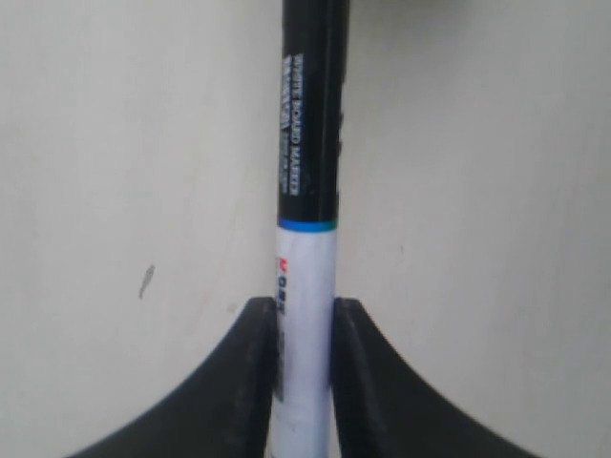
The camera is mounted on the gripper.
camera proximity pixel (x=242, y=435) vs pixel (x=66, y=138): pixel (x=242, y=435)
camera proximity pixel (x=251, y=285) vs pixel (x=282, y=295): pixel (x=282, y=295)
camera proximity pixel (x=423, y=67) vs pixel (x=115, y=235): pixel (x=423, y=67)
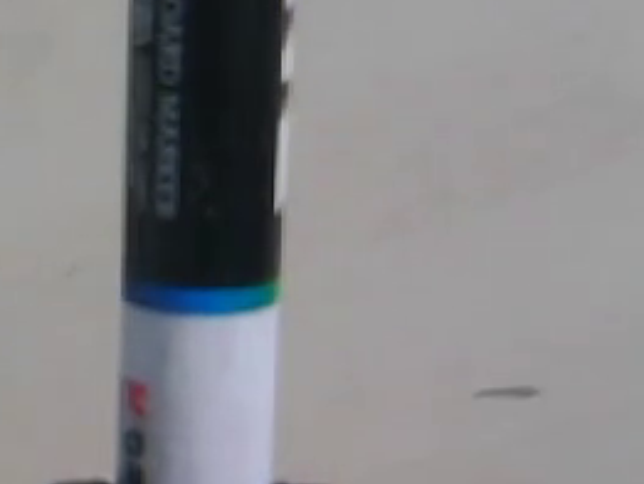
camera proximity pixel (x=388, y=262) vs pixel (x=203, y=477): pixel (x=203, y=477)
camera proximity pixel (x=467, y=245) vs pixel (x=193, y=11): pixel (x=193, y=11)
